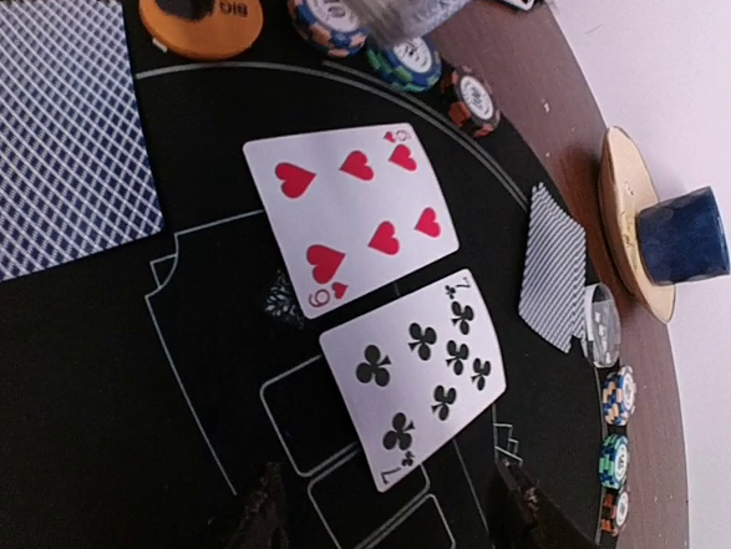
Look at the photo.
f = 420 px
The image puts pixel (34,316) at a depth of 3 in.
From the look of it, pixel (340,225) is 6 in from the camera.
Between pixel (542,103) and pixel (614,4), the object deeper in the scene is pixel (614,4).
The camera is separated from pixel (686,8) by 12 in.
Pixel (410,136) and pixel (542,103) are 7 in apart.
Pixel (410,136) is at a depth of 7 in.
